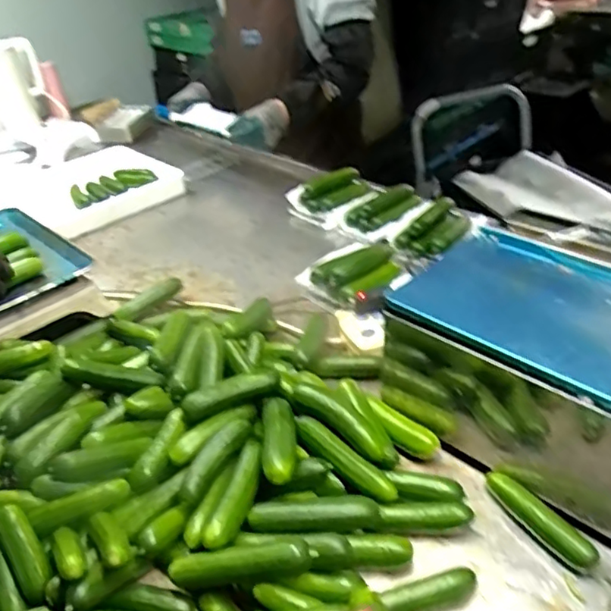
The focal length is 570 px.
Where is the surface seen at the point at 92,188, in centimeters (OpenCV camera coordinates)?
(-47.8, -26.0, 128.2)

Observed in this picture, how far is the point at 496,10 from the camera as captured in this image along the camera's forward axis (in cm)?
216.4

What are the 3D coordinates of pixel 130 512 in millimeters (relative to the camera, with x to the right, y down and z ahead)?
(-178, 211, 557)

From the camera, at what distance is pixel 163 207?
49.14 inches

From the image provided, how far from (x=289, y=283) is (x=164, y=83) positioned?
1.273 meters

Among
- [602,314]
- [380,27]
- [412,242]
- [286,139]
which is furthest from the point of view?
[380,27]

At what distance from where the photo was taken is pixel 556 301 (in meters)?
0.593

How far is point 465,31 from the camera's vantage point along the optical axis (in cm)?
208.9

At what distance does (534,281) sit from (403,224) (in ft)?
1.420

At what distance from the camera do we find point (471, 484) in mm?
607

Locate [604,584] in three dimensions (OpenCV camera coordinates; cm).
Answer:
(26.8, 25.1, 51.2)

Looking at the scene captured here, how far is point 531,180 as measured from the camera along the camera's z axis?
6.099ft

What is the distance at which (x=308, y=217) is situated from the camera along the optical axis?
1.150 meters

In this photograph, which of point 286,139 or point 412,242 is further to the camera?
point 286,139

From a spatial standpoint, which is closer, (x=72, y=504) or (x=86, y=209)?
(x=72, y=504)

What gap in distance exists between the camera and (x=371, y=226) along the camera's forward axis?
1048mm

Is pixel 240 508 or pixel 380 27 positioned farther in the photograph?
pixel 380 27

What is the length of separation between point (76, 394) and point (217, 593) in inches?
11.98

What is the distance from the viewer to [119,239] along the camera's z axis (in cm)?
116.9

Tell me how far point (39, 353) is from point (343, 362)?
1.296ft

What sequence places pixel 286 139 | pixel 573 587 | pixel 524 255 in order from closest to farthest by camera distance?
pixel 573 587 < pixel 524 255 < pixel 286 139

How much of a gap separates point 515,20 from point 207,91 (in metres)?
1.456

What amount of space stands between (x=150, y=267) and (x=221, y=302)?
18.5 centimetres
